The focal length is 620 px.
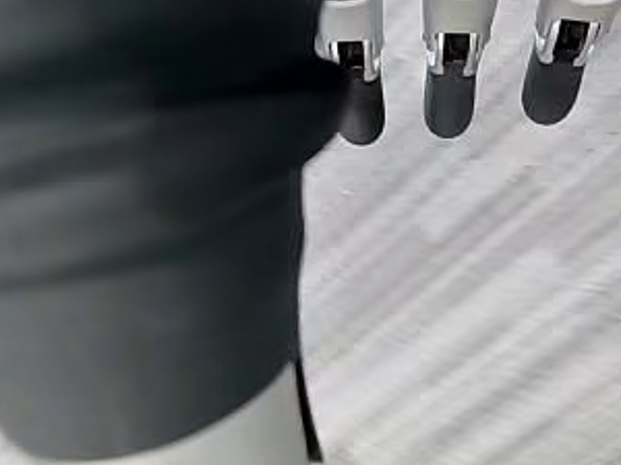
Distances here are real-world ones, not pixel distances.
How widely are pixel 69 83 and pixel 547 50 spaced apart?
147 mm

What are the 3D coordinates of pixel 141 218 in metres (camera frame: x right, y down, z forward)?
(-0.013, -0.001, 0.052)

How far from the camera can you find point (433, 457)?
2.153 feet

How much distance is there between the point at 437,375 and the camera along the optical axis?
644 mm

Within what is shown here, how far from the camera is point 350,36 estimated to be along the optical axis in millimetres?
152

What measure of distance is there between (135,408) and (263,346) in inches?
0.52

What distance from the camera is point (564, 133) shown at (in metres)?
0.55

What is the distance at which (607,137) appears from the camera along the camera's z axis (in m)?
0.53

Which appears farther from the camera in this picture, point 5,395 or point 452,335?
point 452,335

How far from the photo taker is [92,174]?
50 millimetres

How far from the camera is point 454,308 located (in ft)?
2.06

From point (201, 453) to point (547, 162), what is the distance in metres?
0.55

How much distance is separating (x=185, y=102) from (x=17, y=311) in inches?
0.86

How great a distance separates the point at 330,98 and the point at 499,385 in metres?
0.60

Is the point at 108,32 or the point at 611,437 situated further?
the point at 611,437

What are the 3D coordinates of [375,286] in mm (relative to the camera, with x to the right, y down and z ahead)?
(71, 57, 675)

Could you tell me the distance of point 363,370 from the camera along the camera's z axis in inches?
27.27

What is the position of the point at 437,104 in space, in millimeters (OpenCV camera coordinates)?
(39, -40, 188)

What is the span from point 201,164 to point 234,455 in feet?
0.10

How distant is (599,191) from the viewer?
534mm
